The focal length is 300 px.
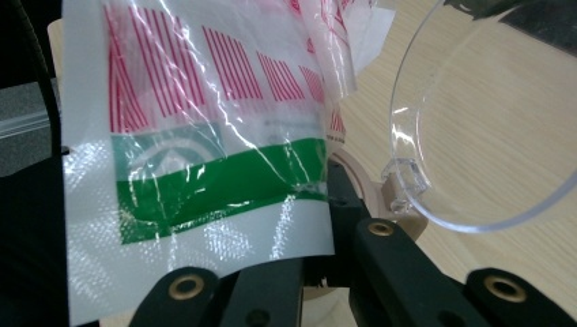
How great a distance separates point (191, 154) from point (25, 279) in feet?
0.984

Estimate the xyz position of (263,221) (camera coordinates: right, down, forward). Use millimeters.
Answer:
(-6, 14, 71)

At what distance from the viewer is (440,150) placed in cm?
26.9

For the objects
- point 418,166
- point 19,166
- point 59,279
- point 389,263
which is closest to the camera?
point 389,263

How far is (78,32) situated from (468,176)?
278mm

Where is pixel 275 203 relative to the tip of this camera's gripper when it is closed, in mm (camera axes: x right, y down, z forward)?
(-12, 3, -39)

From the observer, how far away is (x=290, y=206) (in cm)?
7.4

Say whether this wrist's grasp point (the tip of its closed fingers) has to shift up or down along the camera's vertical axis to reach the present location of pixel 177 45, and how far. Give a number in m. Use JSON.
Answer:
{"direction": "up", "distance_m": 0.037}

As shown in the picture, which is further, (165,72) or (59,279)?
(59,279)

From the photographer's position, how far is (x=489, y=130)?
28.6 cm

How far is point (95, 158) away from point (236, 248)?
40mm

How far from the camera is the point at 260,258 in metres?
0.067

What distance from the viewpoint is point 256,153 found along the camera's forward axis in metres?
0.075

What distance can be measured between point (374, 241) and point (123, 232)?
5.9 cm

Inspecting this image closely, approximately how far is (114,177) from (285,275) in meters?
0.046

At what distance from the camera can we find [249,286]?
0.192 feet

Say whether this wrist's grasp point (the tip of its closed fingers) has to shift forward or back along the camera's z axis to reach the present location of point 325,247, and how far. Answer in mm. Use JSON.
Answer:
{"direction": "back", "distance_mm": 38}

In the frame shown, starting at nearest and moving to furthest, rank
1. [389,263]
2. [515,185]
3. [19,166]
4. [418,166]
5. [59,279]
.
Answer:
[389,263] < [418,166] < [515,185] < [59,279] < [19,166]

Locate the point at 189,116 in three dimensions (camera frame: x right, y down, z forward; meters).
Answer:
(-0.025, -0.012, 0.074)

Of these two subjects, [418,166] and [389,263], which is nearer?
[389,263]

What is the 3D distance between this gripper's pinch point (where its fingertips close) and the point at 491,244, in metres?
0.179

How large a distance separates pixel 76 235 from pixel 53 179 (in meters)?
0.332

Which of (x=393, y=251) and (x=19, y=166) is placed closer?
(x=393, y=251)

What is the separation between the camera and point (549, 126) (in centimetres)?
28.9

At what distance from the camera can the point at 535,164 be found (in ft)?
0.861

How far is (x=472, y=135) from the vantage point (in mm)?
281

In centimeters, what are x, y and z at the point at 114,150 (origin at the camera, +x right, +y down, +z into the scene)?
(-4.2, -0.3, 7.2)
